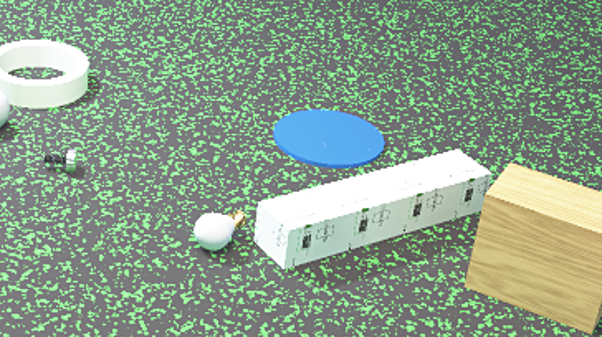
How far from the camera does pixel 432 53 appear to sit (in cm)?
135.9

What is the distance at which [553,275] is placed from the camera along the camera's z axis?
95.3cm

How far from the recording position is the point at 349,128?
1188 millimetres

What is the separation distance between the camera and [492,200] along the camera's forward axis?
0.950 m

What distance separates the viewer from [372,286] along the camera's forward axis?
980 mm

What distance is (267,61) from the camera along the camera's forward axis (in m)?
1.300
